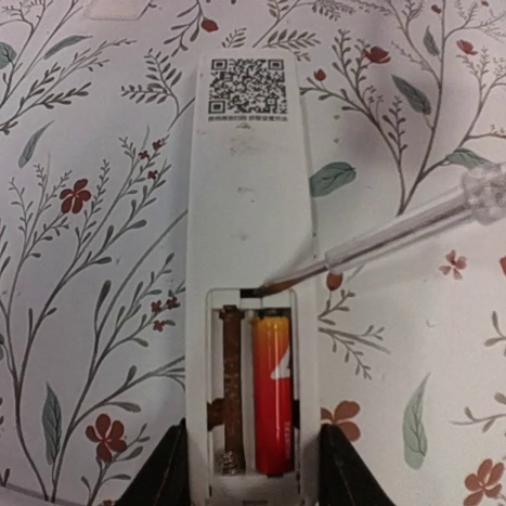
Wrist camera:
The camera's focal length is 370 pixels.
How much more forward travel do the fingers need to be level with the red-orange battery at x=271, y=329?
about 1.4cm
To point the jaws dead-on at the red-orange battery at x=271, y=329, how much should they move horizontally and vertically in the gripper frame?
right: 0.4cm, up: 2.9cm
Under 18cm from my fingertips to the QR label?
yes
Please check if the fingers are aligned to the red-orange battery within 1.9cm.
no
